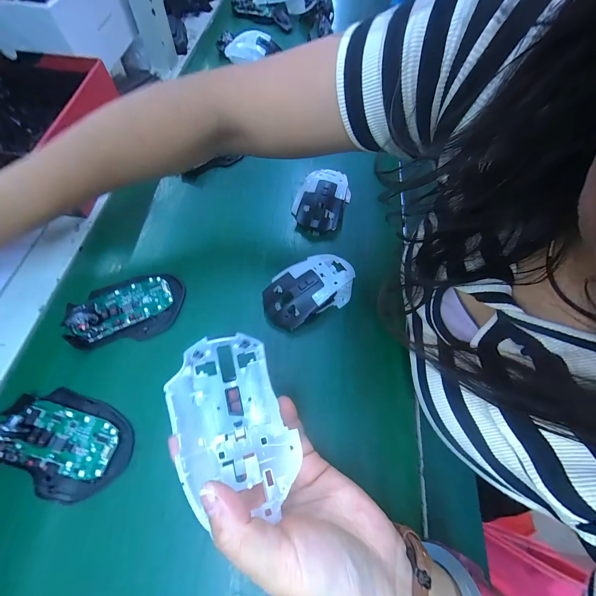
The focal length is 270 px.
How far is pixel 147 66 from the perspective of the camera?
0.491m

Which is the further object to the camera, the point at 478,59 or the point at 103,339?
the point at 103,339

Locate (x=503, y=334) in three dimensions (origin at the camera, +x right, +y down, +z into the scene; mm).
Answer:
(139, 25, 184)

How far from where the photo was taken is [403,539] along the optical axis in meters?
0.165

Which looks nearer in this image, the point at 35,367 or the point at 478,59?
the point at 478,59

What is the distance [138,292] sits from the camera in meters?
0.301

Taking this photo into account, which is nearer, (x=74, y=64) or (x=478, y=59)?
(x=478, y=59)

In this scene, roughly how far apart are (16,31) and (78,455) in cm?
48.9

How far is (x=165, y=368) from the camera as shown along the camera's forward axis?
0.950ft

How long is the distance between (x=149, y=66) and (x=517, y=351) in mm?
688

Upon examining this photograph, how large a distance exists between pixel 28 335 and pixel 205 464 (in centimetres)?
25.5

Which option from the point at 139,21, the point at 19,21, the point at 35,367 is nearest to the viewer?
the point at 35,367

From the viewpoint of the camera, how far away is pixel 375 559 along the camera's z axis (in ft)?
0.466

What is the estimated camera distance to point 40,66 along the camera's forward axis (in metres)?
0.356

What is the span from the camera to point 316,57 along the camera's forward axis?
0.225 meters

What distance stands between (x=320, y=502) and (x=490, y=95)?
0.269 metres

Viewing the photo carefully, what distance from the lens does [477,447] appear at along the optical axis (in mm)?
191

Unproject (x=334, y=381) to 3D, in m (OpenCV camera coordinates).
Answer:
(0.044, 0.102, 0.328)

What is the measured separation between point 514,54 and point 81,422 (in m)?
0.410

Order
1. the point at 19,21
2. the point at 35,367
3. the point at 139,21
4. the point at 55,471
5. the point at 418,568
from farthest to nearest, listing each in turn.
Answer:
the point at 139,21, the point at 19,21, the point at 35,367, the point at 55,471, the point at 418,568

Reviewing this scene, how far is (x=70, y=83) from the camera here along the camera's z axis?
36.5cm

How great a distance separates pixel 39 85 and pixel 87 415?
17.42 inches

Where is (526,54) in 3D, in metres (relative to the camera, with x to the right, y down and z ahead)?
(0.124, -0.132, 0.147)
